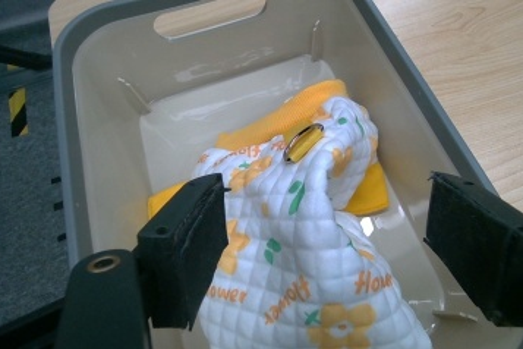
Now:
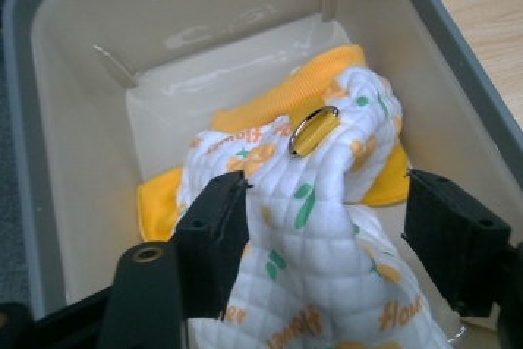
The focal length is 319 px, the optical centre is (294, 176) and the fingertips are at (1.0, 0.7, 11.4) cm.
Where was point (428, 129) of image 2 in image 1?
[399, 149]
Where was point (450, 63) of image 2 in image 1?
[412, 93]
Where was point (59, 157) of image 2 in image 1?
[91, 166]
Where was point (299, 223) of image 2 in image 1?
[292, 210]
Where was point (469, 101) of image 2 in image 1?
[427, 123]
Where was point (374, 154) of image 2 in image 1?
[353, 165]
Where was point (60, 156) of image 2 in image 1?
[92, 165]
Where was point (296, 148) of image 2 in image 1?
[290, 156]
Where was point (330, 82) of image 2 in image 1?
[317, 108]
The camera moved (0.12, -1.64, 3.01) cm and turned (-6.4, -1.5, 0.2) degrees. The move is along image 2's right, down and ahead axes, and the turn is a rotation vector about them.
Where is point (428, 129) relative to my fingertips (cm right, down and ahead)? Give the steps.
Match in image 1: (399, 149)
Lens distortion: small
With the camera's turn undone = (399, 149) rotated by (6.4, 1.5, -0.2) degrees = (410, 112)
Shift in x = 410 - 428 = -18 px
Pixels from centre = 410 - 294 = 116 px
Depth = (focal length × move right - pixels from centre × move ahead) / shift = (319 × 0.12 - 116 × 3.01) / (-18) = (38.28 - 349.16) / (-18) = -310.88 / (-18) = 17.3 cm
Right of the camera = (x - centre x) × depth / focal length = (428 - 294) × 17.3 / 319 = 7.3 cm
Down from the camera = (y - centre y) × depth / focal length = (129 - 176) × 17.3 / 319 = -2.5 cm
From the fingertips = (right, down, depth) - fingertips = (7.3, -2.5, 17.3) - (1.0, 0.7, 11.4) = (6.3, -3.2, 5.9) cm
Would closing now pinch that exact spot? no
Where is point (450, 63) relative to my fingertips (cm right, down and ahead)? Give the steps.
Match in image 1: (412, 93)
Lens distortion: small
With the camera's turn undone = (412, 93) rotated by (6.4, 1.5, -0.2) degrees = (426, 52)
Shift in x = 426 - 450 = -24 px
Pixels from centre = 426 - 294 = 132 px
Depth = (focal length × move right - pixels from centre × move ahead) / shift = (319 × 0.12 - 132 × 3.01) / (-24) = (38.28 - 397.32) / (-24) = -359.04 / (-24) = 15.0 cm
Right of the camera = (x - centre x) × depth / focal length = (450 - 294) × 15.0 / 319 = 7.3 cm
Down from the camera = (y - centre y) × depth / focal length = (63 - 176) × 15.0 / 319 = -5.3 cm
From the fingertips = (right, down, depth) - fingertips = (7.3, -5.3, 15.0) - (1.0, 0.7, 11.4) = (6.3, -6.0, 3.6) cm
Would closing now pinch that exact spot? no
